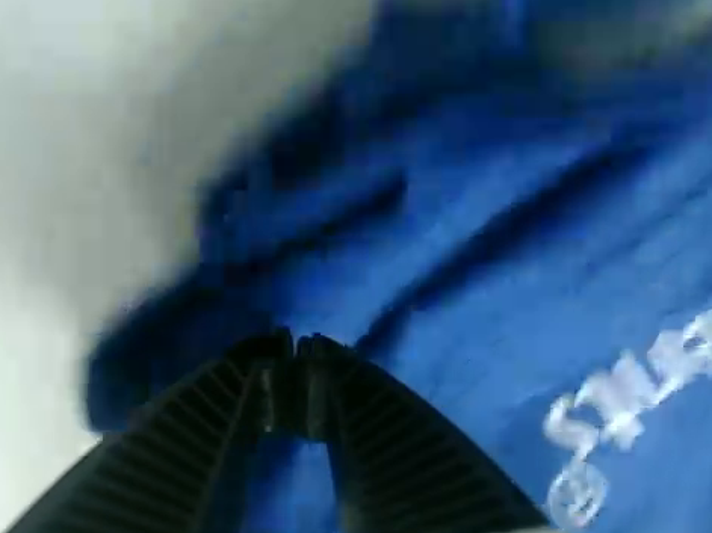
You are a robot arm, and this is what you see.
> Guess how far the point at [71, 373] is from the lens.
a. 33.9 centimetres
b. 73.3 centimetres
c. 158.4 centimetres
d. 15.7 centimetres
d.
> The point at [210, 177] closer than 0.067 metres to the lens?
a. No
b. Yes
a.
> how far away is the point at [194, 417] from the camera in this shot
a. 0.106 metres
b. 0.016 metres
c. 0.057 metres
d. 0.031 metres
a.
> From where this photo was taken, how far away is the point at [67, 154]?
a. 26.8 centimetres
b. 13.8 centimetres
b.
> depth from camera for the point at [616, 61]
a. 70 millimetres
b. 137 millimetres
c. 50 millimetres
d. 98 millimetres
b.
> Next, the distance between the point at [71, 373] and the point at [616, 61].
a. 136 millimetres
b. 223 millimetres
a.
